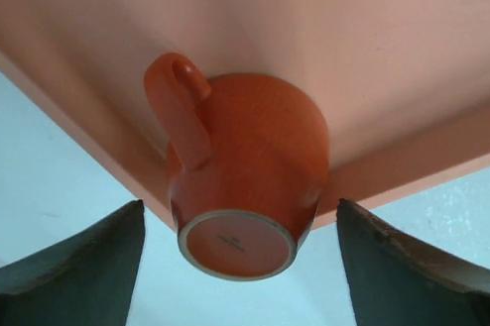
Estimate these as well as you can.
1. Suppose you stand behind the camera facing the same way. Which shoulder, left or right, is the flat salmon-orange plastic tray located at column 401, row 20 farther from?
left
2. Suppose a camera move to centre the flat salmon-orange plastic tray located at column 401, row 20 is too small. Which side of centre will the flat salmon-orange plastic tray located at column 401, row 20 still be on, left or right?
right
